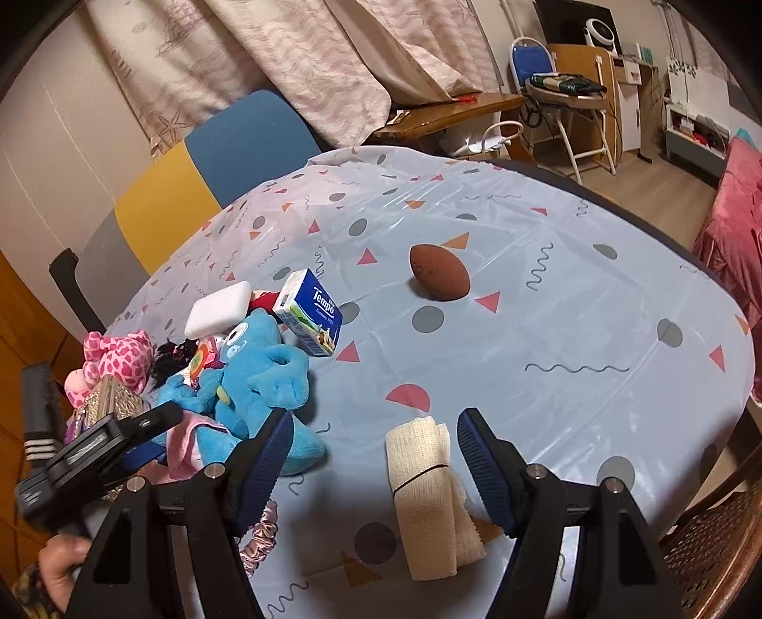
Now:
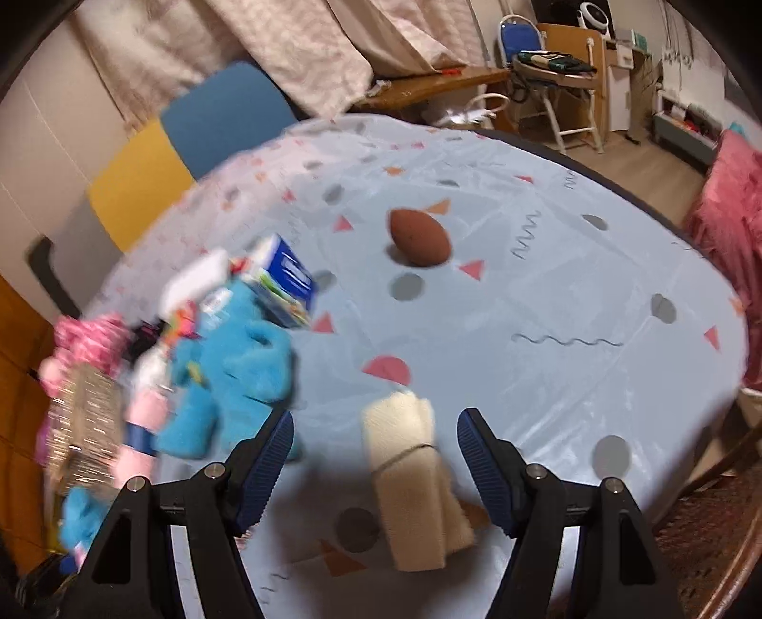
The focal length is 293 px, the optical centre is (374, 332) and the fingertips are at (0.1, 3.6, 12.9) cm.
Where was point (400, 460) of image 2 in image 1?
[418, 479]
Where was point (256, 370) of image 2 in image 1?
[277, 383]
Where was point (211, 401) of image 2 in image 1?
[236, 419]
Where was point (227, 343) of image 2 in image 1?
[249, 365]
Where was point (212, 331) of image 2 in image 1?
[234, 357]
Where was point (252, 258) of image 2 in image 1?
[281, 290]
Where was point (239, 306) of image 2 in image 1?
[257, 334]
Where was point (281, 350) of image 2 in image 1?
[300, 367]
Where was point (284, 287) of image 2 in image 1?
[313, 318]
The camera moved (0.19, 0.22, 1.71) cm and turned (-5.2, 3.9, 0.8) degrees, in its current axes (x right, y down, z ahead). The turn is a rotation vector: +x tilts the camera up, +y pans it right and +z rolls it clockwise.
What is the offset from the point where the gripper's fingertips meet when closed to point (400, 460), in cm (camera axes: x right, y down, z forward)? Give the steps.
In image 1: (418, 479)
Lens distortion: too large to triangulate
Depth by eye ≈ 14.4 cm
Right of the camera ≈ 1.4 cm
Down from the camera ≈ 6.8 cm
Offset = (right, down, depth) - fingertips = (1.4, 6.8, 14.4) - (0.1, 3.6, 12.9) = (1.3, 3.2, 1.5) cm
Would closing now pinch that exact spot? no
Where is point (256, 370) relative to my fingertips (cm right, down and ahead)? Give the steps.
In image 1: (277, 383)
Lens distortion: too large to triangulate
Depth by eye ≈ 19.3 cm
Right of the camera ≈ -8.3 cm
Down from the camera ≈ 2.7 cm
Offset = (right, down, depth) - fingertips = (-8.3, 2.7, 19.3) - (0.1, 3.6, 12.9) = (-8.4, -0.9, 6.4) cm
Would closing now pinch that exact spot? no
